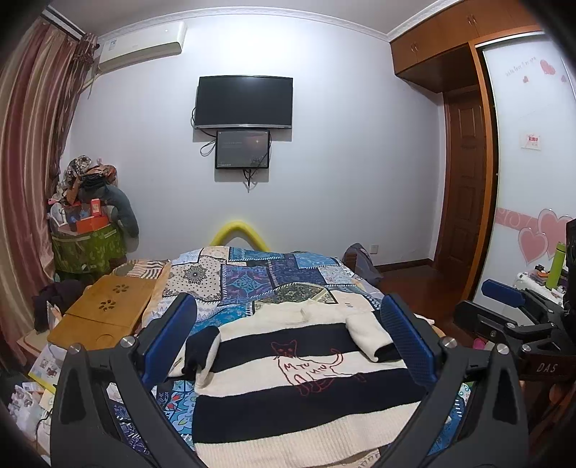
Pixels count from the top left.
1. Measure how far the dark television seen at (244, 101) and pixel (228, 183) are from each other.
~2.1ft.
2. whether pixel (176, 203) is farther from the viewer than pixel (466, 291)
Yes.
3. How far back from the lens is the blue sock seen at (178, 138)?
Blue sock not visible.
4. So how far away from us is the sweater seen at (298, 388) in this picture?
~0.9ft.
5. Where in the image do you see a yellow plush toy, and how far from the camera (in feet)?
No yellow plush toy in view.
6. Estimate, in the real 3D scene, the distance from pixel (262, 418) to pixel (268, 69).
~6.4ft.
